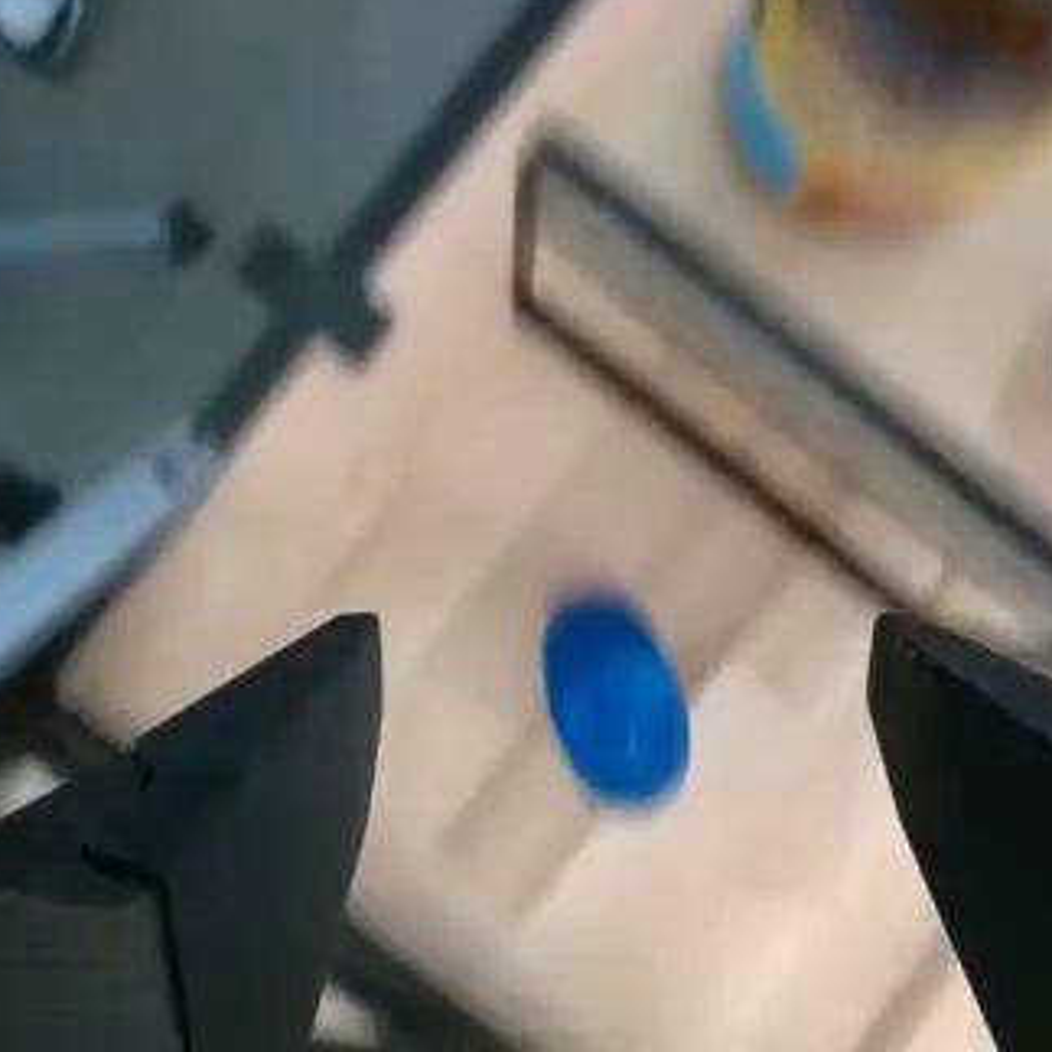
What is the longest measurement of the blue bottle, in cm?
6.9
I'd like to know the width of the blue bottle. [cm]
3.9
